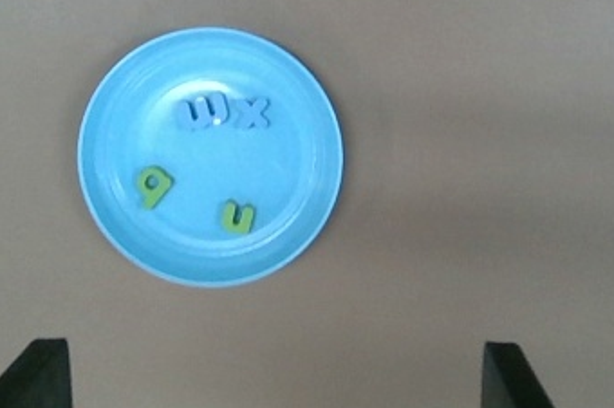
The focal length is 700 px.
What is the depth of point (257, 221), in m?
0.558
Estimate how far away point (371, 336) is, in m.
0.581
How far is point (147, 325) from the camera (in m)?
0.570
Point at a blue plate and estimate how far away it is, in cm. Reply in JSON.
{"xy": [212, 138], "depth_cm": 54.8}
